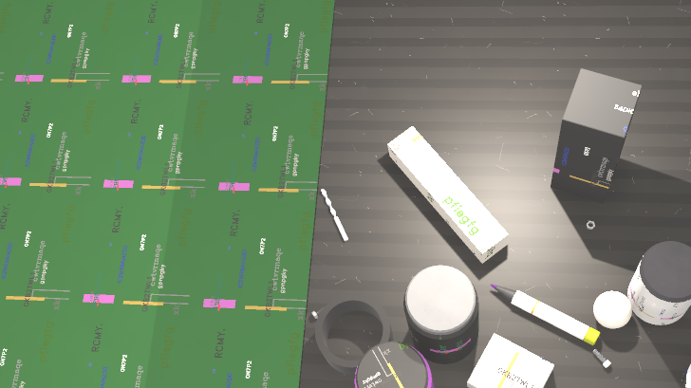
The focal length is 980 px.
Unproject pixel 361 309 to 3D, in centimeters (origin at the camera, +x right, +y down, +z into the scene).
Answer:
(2.0, 14.9, 126.5)

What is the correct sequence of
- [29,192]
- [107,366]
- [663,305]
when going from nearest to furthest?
[663,305] → [107,366] → [29,192]

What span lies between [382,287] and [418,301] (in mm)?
174

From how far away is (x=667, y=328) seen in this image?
121.3cm

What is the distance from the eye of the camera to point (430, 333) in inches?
43.50

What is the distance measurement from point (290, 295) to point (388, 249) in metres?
0.780

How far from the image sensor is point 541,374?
46.61 inches

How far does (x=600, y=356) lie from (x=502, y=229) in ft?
0.642

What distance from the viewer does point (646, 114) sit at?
4.346 feet

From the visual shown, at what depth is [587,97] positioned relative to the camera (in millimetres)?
1125

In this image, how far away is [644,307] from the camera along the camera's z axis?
117.7 centimetres

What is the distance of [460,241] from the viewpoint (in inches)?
50.76

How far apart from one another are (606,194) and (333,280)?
0.367 m

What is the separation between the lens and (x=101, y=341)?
2.059m

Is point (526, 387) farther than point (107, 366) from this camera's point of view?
No

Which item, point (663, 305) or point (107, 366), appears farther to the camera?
point (107, 366)

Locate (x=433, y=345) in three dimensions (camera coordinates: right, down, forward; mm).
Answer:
(102, 176, 1142)
